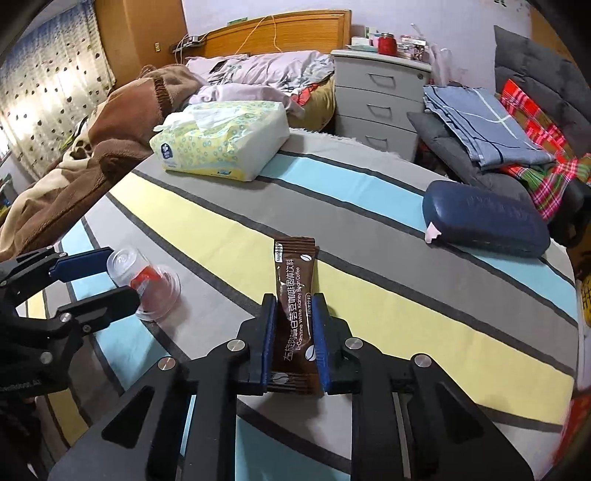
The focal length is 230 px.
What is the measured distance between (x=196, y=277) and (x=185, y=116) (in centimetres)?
17.0

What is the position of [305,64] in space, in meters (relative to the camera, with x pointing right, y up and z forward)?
(0.068, 0.783, 0.758)

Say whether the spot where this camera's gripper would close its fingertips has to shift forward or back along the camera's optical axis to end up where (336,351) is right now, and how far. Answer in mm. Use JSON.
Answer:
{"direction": "back", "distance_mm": 55}

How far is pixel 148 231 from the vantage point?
0.177 metres

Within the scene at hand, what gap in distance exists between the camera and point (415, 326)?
10.9 cm

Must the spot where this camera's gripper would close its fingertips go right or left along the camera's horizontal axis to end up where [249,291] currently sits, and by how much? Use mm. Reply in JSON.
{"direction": "left", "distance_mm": 25}

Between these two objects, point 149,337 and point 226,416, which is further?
point 149,337

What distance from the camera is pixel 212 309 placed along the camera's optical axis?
0.129m

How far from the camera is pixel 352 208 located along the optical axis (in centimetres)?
16.9

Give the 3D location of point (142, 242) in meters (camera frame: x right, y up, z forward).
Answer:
(-0.130, 0.002, 0.170)

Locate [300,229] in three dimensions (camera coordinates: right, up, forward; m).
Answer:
(0.008, 0.010, 0.161)

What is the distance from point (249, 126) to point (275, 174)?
5.2 cm

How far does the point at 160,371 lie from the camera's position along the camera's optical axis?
0.058 meters

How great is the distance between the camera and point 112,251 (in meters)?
0.133

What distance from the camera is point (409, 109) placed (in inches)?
26.70

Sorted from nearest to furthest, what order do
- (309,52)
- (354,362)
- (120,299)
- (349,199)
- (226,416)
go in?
1. (226,416)
2. (354,362)
3. (120,299)
4. (349,199)
5. (309,52)

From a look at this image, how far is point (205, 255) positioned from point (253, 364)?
10.4 centimetres

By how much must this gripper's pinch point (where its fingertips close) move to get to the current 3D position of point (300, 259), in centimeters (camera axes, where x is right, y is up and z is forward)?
(0.5, 2.7, 0.8)

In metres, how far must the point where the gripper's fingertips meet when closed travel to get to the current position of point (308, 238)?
0.046

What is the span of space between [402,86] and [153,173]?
2.851 ft

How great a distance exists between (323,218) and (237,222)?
0.065 metres

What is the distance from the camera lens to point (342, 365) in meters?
0.070

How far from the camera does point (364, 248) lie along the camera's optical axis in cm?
14.5

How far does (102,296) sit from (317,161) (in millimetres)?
208

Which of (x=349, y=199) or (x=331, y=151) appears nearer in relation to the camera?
(x=349, y=199)

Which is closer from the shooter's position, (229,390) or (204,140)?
(229,390)

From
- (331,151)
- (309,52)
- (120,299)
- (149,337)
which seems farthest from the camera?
(309,52)
